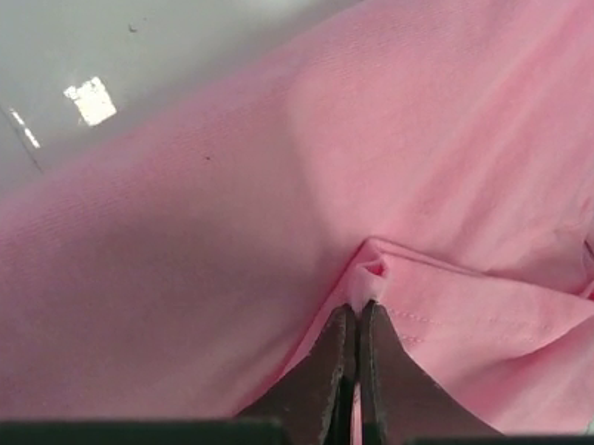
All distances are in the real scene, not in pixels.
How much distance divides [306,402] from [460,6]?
0.105 metres

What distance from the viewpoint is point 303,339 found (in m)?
0.151

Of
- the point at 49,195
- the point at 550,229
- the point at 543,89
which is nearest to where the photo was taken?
the point at 49,195

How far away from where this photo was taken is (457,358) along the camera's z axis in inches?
7.22

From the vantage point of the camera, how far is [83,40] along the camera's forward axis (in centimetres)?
11.2

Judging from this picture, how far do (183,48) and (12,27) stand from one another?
0.100ft

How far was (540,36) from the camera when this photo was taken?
0.521 feet

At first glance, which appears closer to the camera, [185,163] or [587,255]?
[185,163]

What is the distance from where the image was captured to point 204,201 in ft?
0.403

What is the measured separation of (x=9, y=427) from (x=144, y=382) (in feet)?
0.312

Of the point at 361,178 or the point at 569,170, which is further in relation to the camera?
the point at 569,170

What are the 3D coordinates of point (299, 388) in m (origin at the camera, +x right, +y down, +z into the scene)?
(0.000, 0.027, 0.093)

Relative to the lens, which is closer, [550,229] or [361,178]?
[361,178]

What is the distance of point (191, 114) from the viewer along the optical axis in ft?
0.389

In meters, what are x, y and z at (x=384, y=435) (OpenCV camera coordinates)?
(0.011, 0.026, 0.070)

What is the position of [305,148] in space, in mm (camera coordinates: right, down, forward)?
(2, -17, 132)

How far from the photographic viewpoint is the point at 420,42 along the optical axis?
13.8cm

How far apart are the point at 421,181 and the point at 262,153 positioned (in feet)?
0.166

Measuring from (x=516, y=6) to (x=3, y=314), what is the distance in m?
0.139

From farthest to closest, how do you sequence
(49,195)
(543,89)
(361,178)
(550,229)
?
(550,229) → (543,89) → (361,178) → (49,195)

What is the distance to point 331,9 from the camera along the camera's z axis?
0.139 m

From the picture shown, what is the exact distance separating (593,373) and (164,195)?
0.202m

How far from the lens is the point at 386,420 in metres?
0.077
